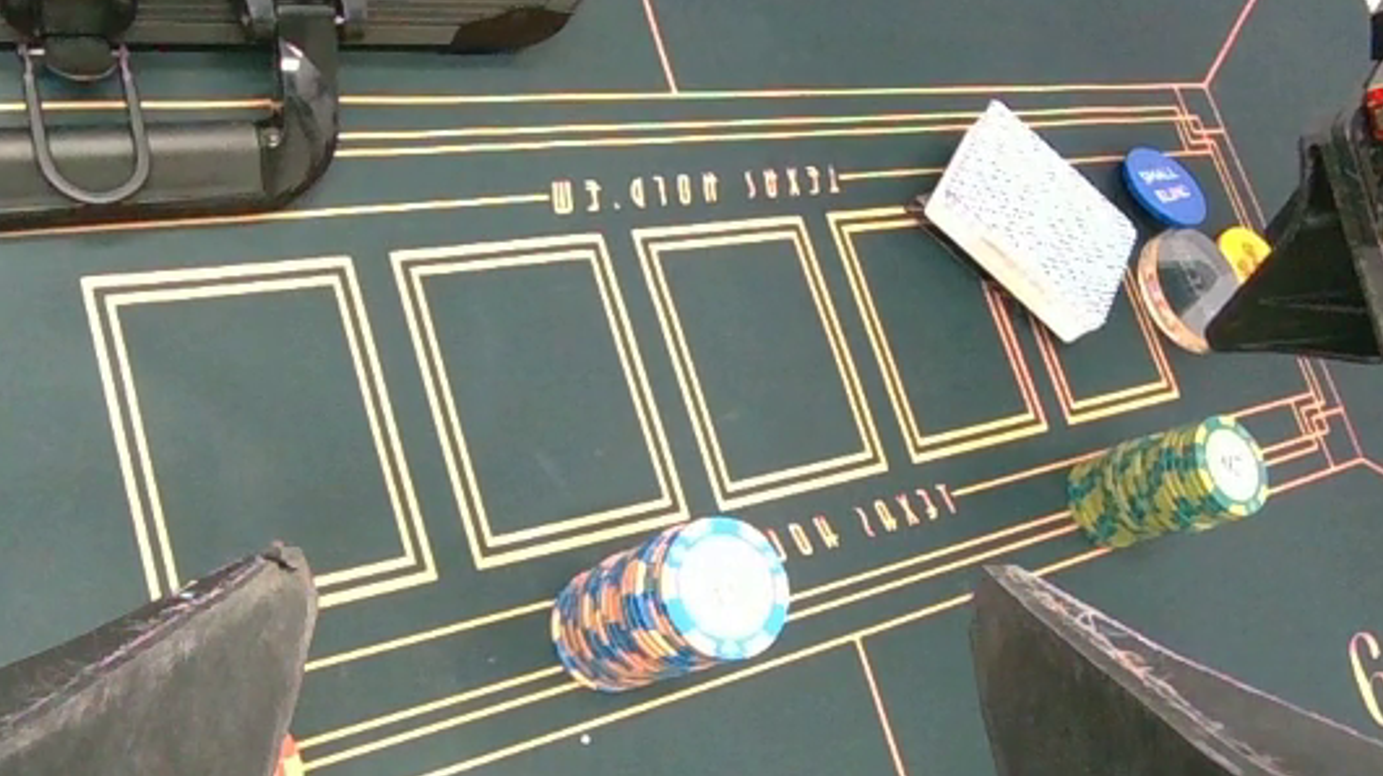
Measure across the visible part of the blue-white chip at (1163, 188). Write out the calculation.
Real size ≈ 4.9 cm
Opposite edges: (1129, 154), (1199, 224)
Apparent size = √((1199 − 1129)² + (224 − 154)²) = 99 px
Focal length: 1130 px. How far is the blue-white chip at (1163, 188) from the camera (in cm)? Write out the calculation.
Depth = focal length × real size ÷ apparent size = 1130 × 4.9 ÷ 99 = 55.9 cm
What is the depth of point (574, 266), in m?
0.397
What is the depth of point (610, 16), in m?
0.437
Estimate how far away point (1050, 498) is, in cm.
47.0
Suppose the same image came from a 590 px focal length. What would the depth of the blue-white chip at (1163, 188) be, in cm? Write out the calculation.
Depth = focal length × real size ÷ apparent size = 590 × 4.9 ÷ 99 = 29.2 cm
